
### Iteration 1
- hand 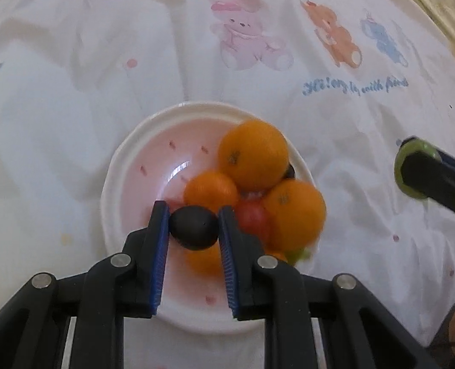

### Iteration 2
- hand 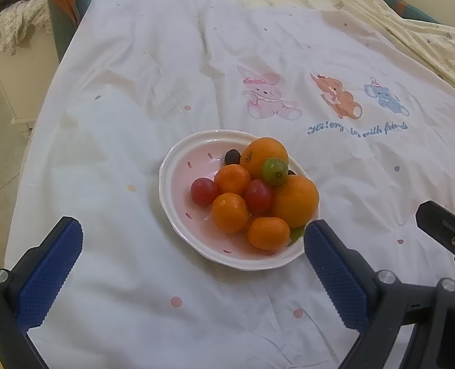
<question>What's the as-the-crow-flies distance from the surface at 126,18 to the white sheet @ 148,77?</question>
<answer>Approx. 0.184 m.</answer>
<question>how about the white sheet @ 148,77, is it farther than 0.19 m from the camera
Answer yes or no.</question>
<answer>Yes.</answer>
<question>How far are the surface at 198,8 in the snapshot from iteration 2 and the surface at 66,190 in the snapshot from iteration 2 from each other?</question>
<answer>Approx. 0.611 m.</answer>
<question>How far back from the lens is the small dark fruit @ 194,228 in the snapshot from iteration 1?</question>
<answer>Approx. 0.114 m.</answer>
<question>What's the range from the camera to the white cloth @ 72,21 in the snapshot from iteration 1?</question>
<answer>Approx. 0.202 m.</answer>
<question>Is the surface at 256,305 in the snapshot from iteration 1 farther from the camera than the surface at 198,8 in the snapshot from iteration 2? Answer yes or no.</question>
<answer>No.</answer>
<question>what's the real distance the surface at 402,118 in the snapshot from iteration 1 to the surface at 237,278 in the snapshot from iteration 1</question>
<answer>Approx. 0.395 m.</answer>
